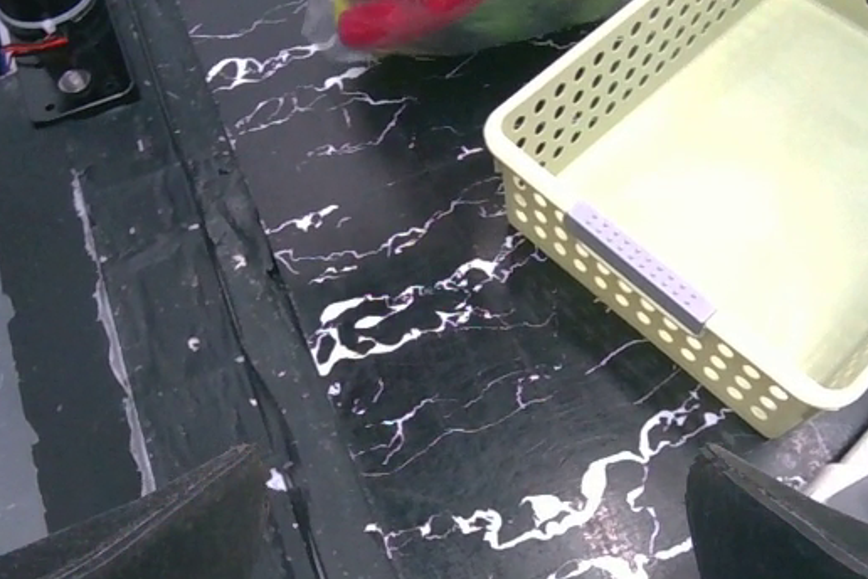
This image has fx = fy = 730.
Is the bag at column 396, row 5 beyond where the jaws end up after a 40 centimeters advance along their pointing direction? No
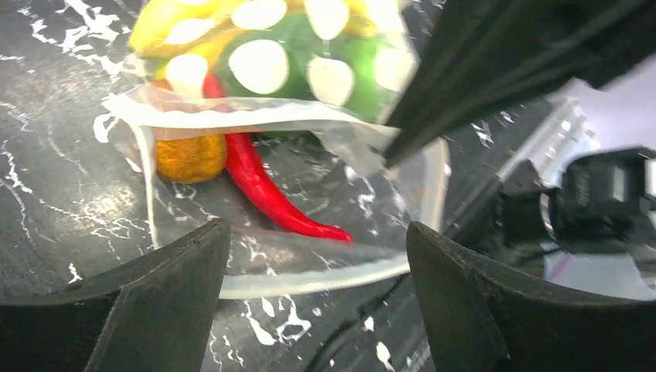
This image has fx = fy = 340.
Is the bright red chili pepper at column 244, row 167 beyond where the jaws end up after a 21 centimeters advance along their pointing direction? No
